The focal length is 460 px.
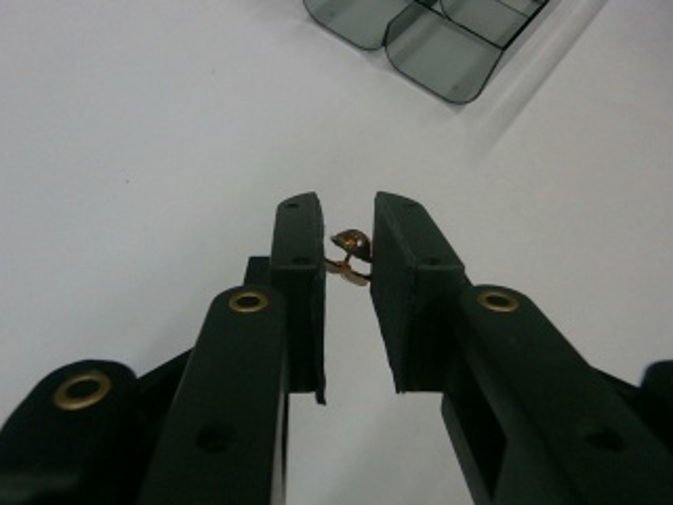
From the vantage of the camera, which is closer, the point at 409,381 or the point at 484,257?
the point at 409,381

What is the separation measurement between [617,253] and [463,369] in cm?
19.1

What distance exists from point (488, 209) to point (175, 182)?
0.513ft

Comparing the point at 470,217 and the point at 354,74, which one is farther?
the point at 354,74

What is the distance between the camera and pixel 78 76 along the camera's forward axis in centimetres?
24.3

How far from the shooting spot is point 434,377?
0.090m

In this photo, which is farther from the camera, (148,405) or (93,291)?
(93,291)

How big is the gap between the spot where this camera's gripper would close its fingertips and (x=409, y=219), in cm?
1.9

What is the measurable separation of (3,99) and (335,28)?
18.8cm

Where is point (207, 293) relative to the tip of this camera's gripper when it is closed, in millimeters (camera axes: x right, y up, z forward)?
(-61, -16, 85)

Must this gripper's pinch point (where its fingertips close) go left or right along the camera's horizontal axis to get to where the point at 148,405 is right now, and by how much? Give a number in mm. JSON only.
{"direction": "left", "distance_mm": 32}

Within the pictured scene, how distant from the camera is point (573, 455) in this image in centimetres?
5.1

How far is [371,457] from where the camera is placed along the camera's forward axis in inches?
6.92

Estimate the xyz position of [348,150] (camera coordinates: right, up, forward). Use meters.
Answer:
(0.006, 0.053, 0.240)

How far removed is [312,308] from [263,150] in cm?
16.6

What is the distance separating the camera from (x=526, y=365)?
0.210ft

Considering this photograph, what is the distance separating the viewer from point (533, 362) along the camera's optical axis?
0.211ft

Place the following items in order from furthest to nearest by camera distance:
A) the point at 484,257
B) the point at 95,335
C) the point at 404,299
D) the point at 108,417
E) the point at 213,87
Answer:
the point at 213,87
the point at 484,257
the point at 95,335
the point at 404,299
the point at 108,417

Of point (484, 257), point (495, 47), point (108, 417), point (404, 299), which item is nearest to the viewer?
point (108, 417)

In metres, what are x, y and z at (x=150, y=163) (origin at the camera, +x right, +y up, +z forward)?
(-0.093, 0.045, 0.223)

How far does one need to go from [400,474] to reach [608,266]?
14.2 centimetres

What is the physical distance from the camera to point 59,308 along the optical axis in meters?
0.186

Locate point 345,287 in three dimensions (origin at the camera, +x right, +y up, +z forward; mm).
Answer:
(4, -16, 206)

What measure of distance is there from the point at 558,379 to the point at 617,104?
276 millimetres

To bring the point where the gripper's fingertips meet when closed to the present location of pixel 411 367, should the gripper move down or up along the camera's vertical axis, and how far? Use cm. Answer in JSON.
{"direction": "down", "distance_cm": 2.0}

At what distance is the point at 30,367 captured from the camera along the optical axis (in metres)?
0.175

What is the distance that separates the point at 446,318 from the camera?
84mm
